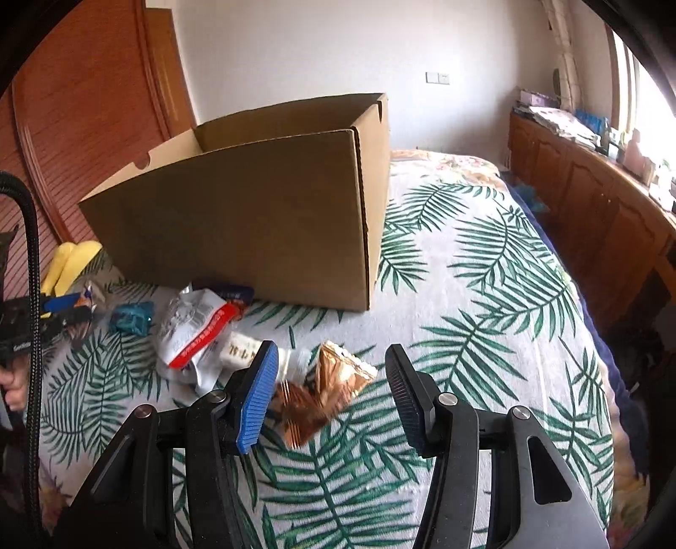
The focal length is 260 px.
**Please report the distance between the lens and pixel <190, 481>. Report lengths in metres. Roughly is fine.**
It's about 0.04 metres away.

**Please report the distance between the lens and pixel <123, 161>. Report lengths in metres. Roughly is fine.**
It's about 0.71 metres away.

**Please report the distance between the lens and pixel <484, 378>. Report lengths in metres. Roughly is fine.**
It's about 0.13 metres away.

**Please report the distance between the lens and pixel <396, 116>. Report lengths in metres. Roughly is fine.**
It's about 1.56 metres away.

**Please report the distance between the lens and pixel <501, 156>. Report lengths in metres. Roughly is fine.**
It's about 1.55 metres away.

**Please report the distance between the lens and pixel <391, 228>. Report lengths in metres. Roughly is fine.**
It's about 0.25 metres away.

